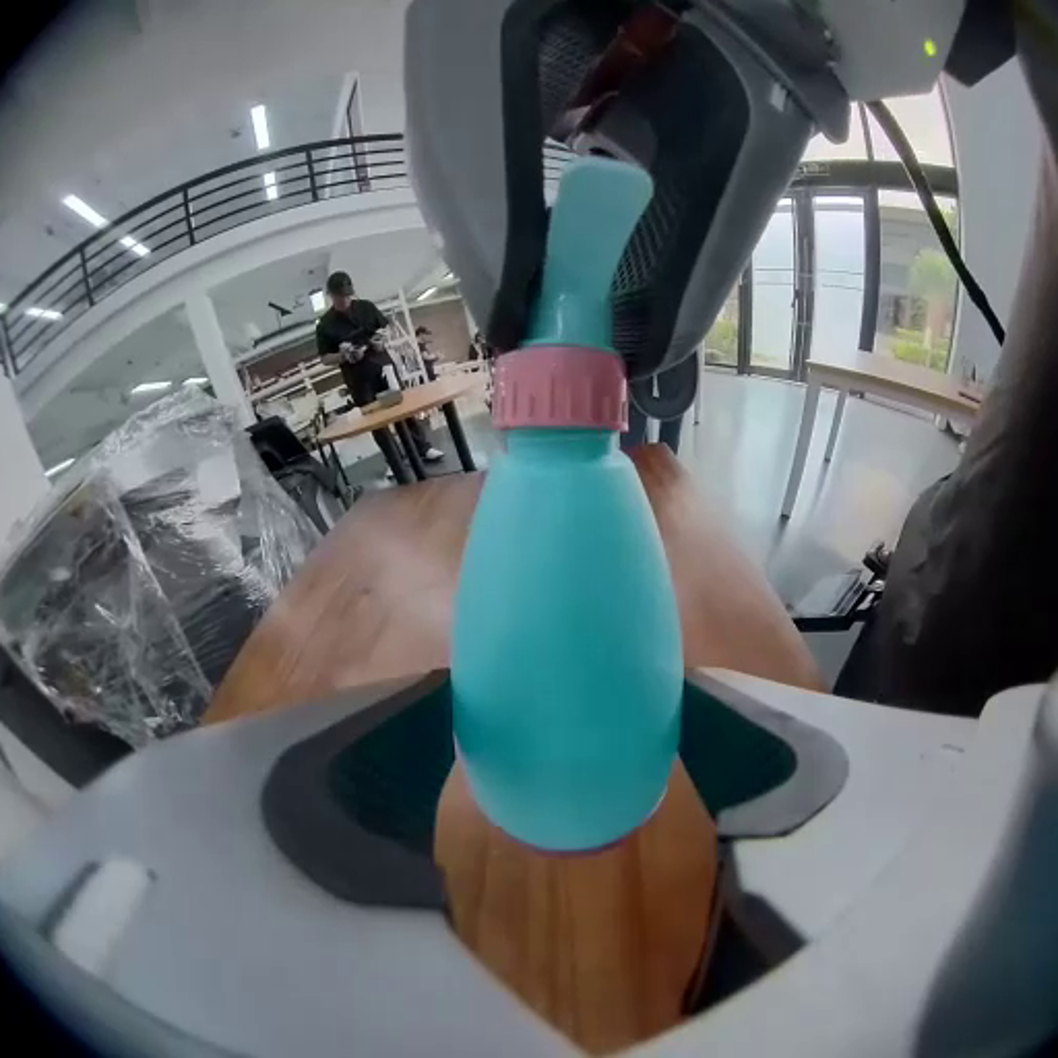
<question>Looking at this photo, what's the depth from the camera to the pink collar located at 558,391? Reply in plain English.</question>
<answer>The photo places the pink collar located at 558,391 at a depth of 73 millimeters.</answer>
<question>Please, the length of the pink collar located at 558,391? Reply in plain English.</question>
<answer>Physically, the pink collar located at 558,391 is about 34 millimeters in length.</answer>
